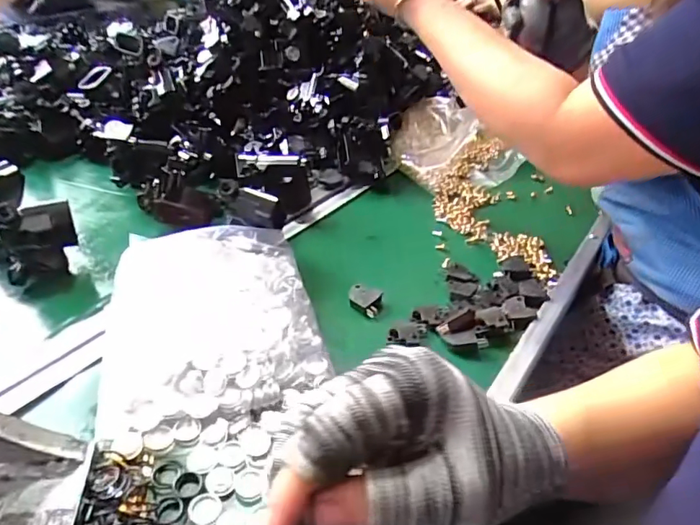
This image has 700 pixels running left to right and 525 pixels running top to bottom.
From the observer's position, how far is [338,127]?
66.3cm

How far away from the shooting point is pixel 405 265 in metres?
0.51

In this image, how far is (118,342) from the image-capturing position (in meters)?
0.38

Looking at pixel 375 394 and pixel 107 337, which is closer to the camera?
pixel 375 394

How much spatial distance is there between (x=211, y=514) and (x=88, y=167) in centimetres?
47.7

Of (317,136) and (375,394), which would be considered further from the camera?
(317,136)

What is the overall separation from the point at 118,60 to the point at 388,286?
0.54m

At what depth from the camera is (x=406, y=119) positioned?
72.8 centimetres

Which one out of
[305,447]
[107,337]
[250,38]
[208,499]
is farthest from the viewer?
[250,38]

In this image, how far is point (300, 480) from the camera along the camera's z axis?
17.2 cm

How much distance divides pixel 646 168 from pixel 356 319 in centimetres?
26.8

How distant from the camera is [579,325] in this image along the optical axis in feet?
1.77

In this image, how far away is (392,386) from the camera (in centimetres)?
18.8

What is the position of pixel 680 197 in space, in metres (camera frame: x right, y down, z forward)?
(0.288, -0.057, 0.440)

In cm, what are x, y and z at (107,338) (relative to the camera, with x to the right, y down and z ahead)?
(-18.7, 5.9, 39.0)

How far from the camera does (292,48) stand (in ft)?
2.37

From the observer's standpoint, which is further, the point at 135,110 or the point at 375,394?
the point at 135,110

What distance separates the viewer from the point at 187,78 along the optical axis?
686 millimetres

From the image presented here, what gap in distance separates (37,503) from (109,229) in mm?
302

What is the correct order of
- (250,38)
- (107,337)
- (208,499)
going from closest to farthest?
(208,499)
(107,337)
(250,38)

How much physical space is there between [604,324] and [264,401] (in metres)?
0.36

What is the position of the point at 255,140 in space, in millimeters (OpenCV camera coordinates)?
(-108, -140, 578)

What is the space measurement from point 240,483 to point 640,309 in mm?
400
